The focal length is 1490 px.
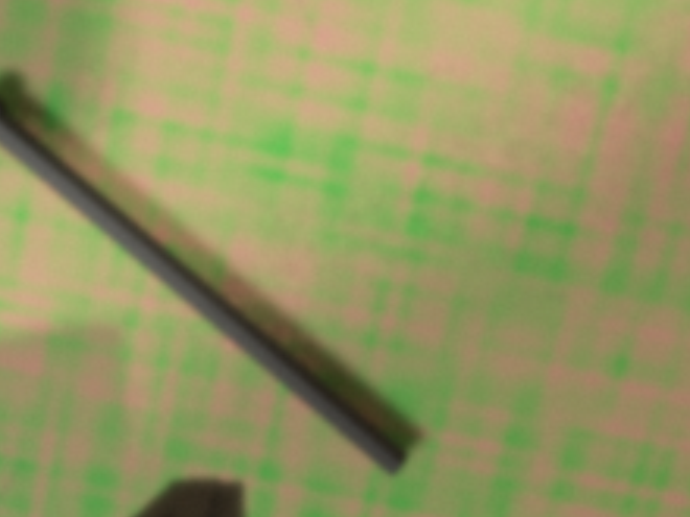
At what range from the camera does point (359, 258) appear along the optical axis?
178 millimetres

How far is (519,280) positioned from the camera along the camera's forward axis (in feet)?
0.584

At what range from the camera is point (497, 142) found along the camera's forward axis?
172mm

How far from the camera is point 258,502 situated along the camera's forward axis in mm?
192

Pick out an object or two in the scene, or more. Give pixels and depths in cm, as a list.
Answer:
- hex key [133, 242]: 17.6 cm

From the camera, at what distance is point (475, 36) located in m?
0.167

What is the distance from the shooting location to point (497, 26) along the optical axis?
16.6cm

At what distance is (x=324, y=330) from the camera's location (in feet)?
0.598

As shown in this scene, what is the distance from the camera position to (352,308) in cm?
18.1
